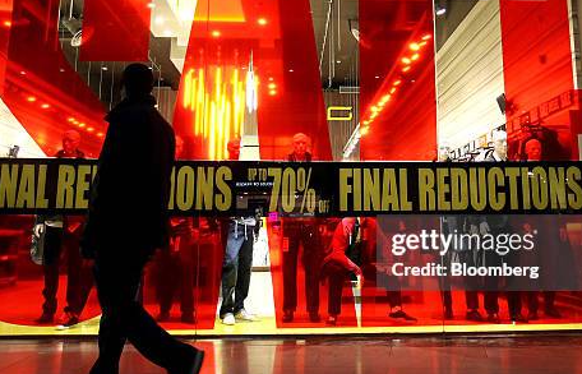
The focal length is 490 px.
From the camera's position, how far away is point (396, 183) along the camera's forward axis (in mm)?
3580

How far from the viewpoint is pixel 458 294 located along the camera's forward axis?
11.9 feet

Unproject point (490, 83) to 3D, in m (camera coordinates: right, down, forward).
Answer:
(1.72, -0.89, 4.15)

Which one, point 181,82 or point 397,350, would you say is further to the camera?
point 181,82

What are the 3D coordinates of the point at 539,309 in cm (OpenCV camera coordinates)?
(184, 91, 362)

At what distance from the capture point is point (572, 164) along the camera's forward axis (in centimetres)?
359

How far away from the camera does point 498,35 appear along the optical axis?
407 centimetres

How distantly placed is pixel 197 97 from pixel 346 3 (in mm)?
1467

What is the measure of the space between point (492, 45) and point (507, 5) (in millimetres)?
331

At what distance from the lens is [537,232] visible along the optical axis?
11.8 ft

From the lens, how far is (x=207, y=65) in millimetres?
3904

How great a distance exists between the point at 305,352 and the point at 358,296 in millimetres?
770

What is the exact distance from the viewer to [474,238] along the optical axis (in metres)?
3.61

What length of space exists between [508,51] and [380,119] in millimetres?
1301

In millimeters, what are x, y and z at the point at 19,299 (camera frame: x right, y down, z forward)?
(-1931, 798, 3601)

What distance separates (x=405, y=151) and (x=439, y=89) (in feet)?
2.10

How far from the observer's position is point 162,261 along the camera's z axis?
368 centimetres

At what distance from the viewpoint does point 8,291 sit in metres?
3.60

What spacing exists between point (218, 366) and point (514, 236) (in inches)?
90.9

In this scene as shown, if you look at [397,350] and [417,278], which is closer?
[397,350]

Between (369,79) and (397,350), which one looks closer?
(397,350)
